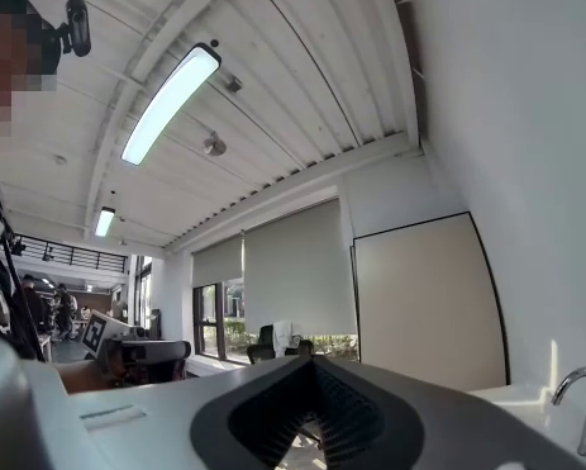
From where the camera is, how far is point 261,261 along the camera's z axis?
9.308 feet

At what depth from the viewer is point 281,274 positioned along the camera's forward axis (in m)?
2.579

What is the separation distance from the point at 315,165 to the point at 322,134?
0.474m

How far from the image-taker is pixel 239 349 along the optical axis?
9.269ft

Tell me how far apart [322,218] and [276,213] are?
0.689 metres

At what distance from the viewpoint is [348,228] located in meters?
2.036

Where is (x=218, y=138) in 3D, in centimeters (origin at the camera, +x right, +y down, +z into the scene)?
(-61.9, -79.8, 150.5)

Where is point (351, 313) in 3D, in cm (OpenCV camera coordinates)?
(63.7, 86.3, 193.6)

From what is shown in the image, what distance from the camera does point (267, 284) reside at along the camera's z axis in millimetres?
2658

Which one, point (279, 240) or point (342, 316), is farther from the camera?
point (279, 240)

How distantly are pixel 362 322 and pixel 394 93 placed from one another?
200.2 cm

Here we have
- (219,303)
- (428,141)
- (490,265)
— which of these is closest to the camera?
(490,265)

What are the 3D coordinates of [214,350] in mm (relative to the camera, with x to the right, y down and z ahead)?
(-1550, 2138, 3168)

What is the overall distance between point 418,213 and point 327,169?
1.186 m

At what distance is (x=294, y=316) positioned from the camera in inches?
90.63

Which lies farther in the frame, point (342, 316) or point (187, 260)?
point (187, 260)

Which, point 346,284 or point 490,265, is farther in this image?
point 346,284

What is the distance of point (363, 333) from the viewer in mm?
1159

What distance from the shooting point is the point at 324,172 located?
7.606ft

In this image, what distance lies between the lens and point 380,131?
74.52 inches

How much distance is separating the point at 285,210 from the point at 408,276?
1.921 m

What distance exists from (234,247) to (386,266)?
2.607m

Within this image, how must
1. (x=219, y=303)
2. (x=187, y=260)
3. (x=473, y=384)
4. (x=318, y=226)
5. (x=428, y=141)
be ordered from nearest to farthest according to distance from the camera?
(x=473, y=384) < (x=428, y=141) < (x=318, y=226) < (x=219, y=303) < (x=187, y=260)
